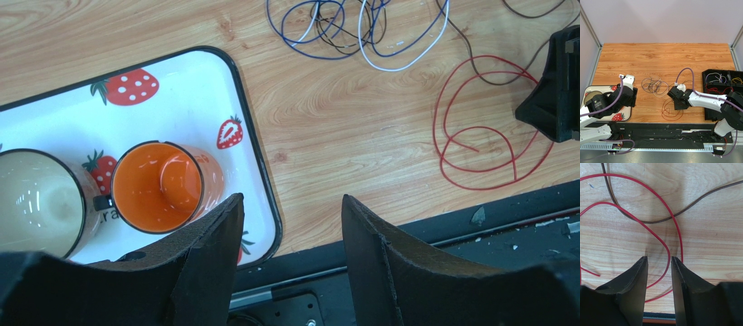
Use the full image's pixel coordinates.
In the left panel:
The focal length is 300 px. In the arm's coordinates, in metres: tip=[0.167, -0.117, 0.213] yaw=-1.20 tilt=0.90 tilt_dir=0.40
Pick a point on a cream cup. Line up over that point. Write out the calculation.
Cream cup: pixel (37, 204)
Going straight down, the gripper lands at: (299, 185)
Error right in the picture ~ -0.307 m
Error up in the picture ~ -0.025 m
Picture right, in the arm's axes = (cos(yaw), sin(yaw)) = (cos(-1.20), sin(-1.20)) = (0.362, -0.932)
Picture up, in the arm's axes = (-sin(yaw), cos(yaw)) = (0.932, 0.362)
Move = error right * picture right + error up * picture up = -0.307 * (0.362, -0.932) + (-0.025) * (0.932, 0.362) = (-0.134, 0.277) m
Goal = tip + move = (0.167, -0.117) + (-0.134, 0.277) = (0.033, 0.160) m
Distance to move = sqrt((-0.134)**2 + 0.277**2) = 0.308 m
Lined up before the move (within 0.02 m)? 0.308 >= 0.02, so no
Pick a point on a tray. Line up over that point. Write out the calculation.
Tray: pixel (183, 101)
Going straight down, the gripper lands at: (299, 185)
Error right in the picture ~ -0.141 m
Error up in the picture ~ 0.100 m
Picture right, in the arm's axes = (cos(yaw), sin(yaw)) = (cos(-1.20), sin(-1.20)) = (0.362, -0.932)
Picture up, in the arm's axes = (-sin(yaw), cos(yaw)) = (0.932, 0.362)
Move = error right * picture right + error up * picture up = -0.141 * (0.362, -0.932) + 0.100 * (0.932, 0.362) = (0.042, 0.168) m
Goal = tip + move = (0.167, -0.117) + (0.042, 0.168) = (0.209, 0.051) m
Distance to move = sqrt(0.042**2 + 0.168**2) = 0.173 m
Lined up before the move (within 0.02 m)? 0.173 >= 0.02, so no
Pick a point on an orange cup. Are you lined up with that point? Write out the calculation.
Orange cup: pixel (157, 186)
Going straight down, the gripper lands at: (299, 185)
Error right in the picture ~ -0.166 m
Error up in the picture ~ -0.002 m
Picture right, in the arm's axes = (cos(yaw), sin(yaw)) = (cos(-1.20), sin(-1.20)) = (0.362, -0.932)
Picture up, in the arm's axes = (-sin(yaw), cos(yaw)) = (0.932, 0.362)
Move = error right * picture right + error up * picture up = -0.166 * (0.362, -0.932) + (-0.002) * (0.932, 0.362) = (-0.062, 0.154) m
Goal = tip + move = (0.167, -0.117) + (-0.062, 0.154) = (0.105, 0.037) m
Distance to move = sqrt((-0.062)**2 + 0.154**2) = 0.166 m
Lined up (within 0.02 m)? 0.166 >= 0.02, so no
